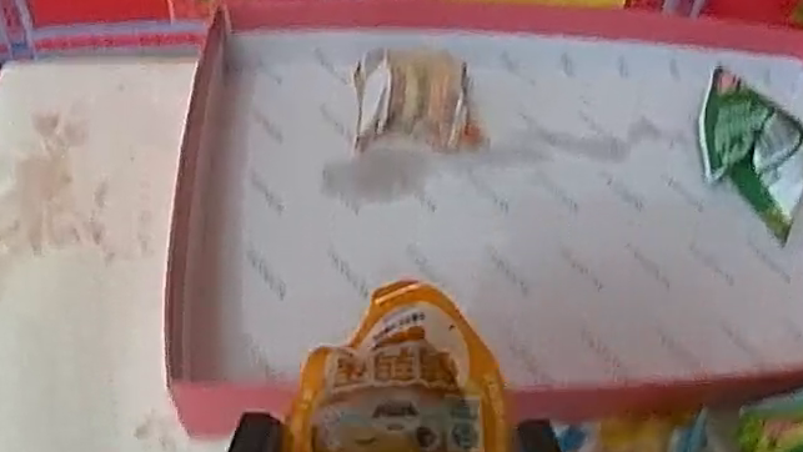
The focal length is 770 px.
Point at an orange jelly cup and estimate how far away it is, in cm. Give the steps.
Pixel: (396, 426)
Opposite edges: (285, 419), (514, 427)
Apparent span = sqrt((514 - 285)**2 + (427 - 419)**2) = 229 px
Actual span ~ 3.6 cm
Distance = focal length * actual span / apparent span = 770 * 3.6 / 229 = 12.1 cm
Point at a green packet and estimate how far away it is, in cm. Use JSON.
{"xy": [756, 151], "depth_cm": 27.1}
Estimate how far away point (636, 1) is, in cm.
30.8
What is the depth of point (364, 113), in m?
0.285
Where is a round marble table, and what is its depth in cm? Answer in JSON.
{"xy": [21, 339], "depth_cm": 22.3}
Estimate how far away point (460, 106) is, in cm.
28.1
